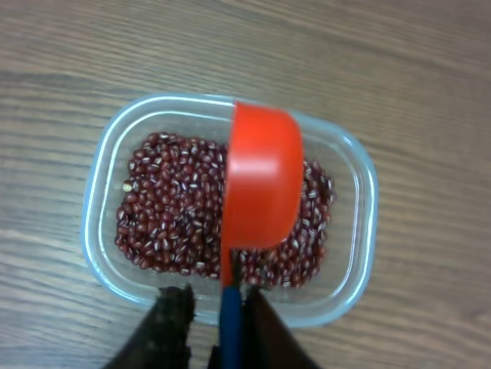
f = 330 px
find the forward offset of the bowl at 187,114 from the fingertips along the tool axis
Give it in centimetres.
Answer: 11.1
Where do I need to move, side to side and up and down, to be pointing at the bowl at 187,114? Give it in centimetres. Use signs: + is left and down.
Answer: 1.9, -2.9
